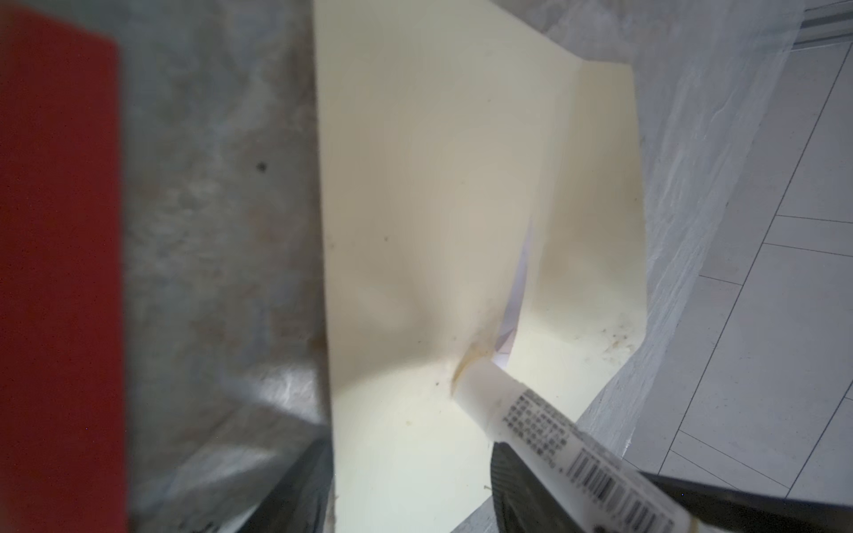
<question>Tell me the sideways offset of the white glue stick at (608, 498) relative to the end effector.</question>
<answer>5.8 cm right</answer>
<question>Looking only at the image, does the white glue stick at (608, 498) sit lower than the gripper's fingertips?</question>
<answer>yes</answer>
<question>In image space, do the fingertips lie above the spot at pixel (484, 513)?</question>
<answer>yes</answer>
